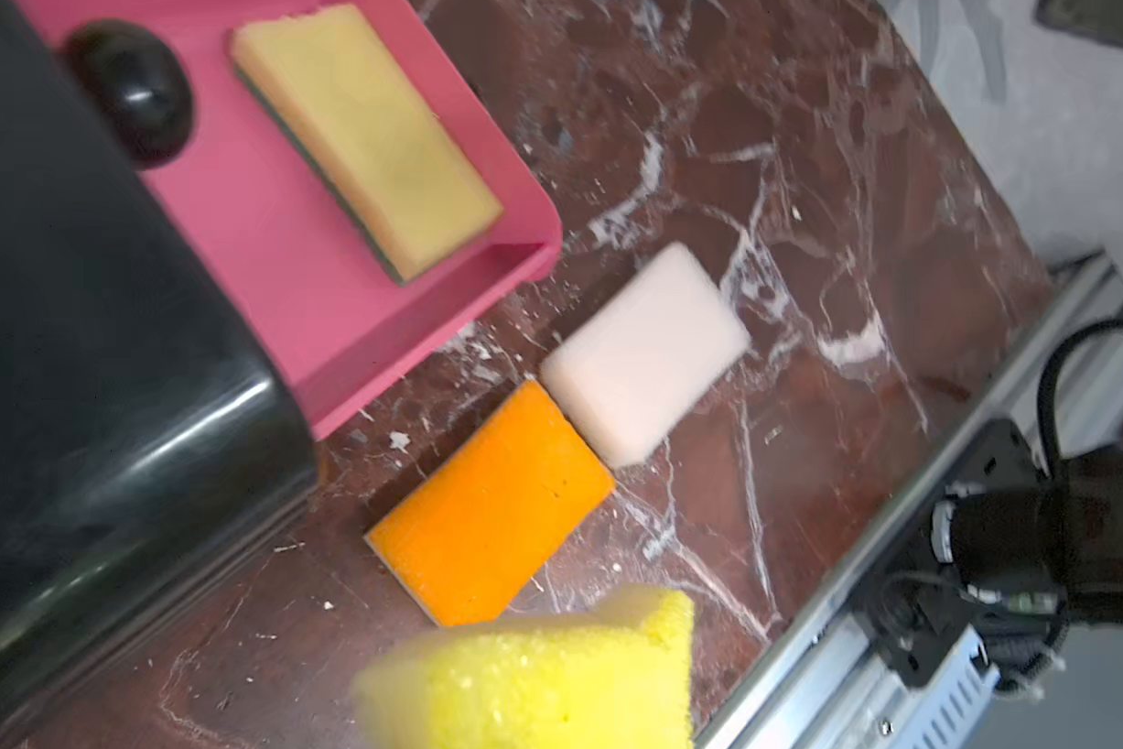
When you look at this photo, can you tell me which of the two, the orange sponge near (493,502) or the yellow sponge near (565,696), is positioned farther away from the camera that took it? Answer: orange sponge
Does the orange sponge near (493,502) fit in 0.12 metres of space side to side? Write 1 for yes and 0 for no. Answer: 1
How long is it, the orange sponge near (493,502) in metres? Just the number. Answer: 0.115
